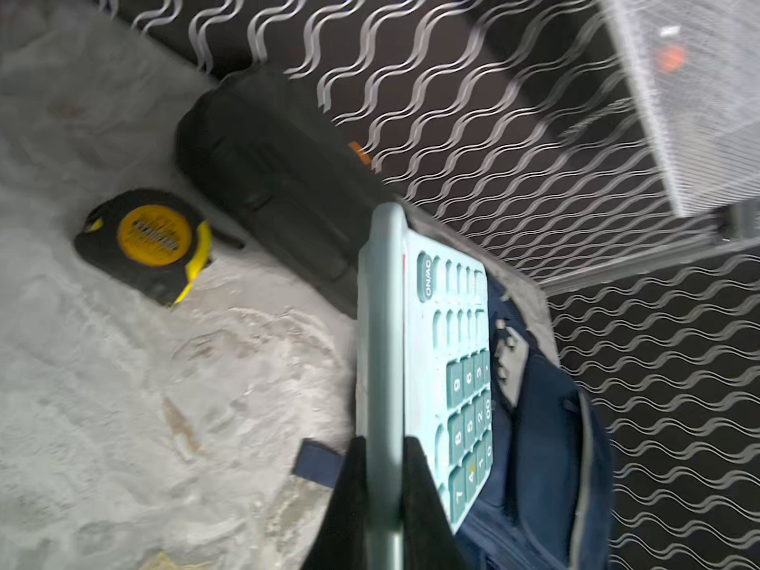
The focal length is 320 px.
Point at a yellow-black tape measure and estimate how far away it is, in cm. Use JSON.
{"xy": [147, 244], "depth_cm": 22.9}
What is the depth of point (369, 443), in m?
0.083
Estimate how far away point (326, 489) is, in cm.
29.7
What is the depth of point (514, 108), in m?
0.403
